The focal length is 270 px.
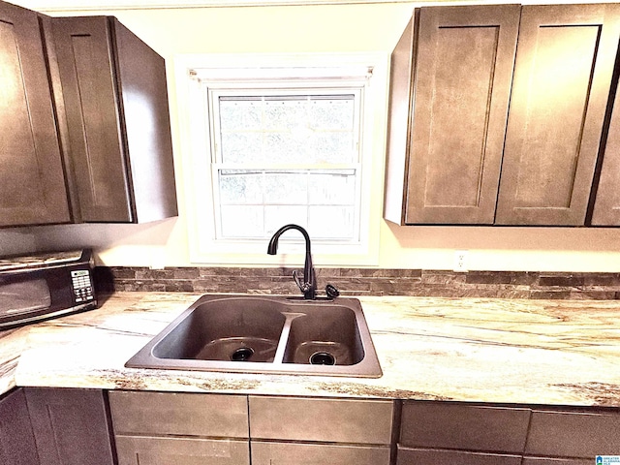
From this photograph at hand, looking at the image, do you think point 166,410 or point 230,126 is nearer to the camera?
point 166,410

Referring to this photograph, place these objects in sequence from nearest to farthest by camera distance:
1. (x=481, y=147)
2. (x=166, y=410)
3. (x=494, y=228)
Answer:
(x=166, y=410) → (x=481, y=147) → (x=494, y=228)

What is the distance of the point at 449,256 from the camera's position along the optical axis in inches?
56.5

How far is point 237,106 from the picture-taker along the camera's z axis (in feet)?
4.90

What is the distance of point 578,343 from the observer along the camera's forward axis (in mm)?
1027

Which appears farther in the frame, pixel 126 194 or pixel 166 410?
pixel 126 194

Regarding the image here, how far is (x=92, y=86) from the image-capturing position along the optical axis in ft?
3.41

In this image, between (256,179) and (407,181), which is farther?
(256,179)

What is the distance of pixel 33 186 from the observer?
1063 mm

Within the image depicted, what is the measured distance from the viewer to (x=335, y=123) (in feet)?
4.88

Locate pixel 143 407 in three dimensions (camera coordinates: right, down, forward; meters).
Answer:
(-0.54, 0.57, 0.88)

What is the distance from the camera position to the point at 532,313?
128cm

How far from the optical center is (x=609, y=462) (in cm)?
83

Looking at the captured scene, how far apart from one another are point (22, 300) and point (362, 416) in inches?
57.6

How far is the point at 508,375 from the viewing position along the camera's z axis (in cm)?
85

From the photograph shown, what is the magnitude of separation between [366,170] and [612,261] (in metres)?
1.35

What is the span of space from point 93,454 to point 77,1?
1939 mm

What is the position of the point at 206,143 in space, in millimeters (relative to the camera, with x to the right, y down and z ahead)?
(-560, -481, 1457)

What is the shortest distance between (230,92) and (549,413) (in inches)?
72.5

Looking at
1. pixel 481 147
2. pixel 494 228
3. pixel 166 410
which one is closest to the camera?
pixel 166 410

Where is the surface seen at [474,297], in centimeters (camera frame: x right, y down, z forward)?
(88, 35, 145)

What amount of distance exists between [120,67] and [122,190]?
0.47 meters

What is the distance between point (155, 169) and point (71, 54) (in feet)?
1.59
